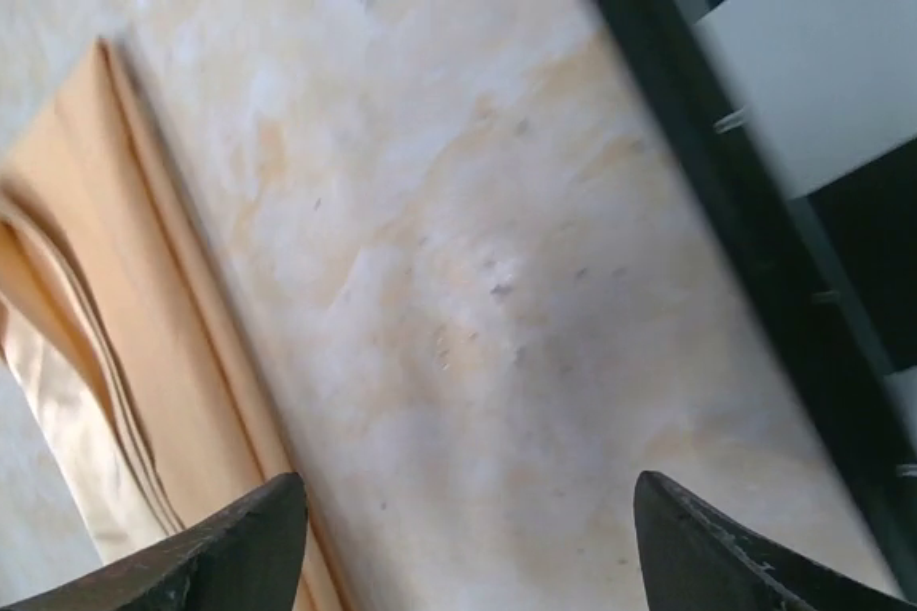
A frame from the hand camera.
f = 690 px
lateral delta fingertips to the cloth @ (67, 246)
A rough figure will do.
left 7 inches
distance from camera to the cloth? A rough figure will do.
around 11 inches
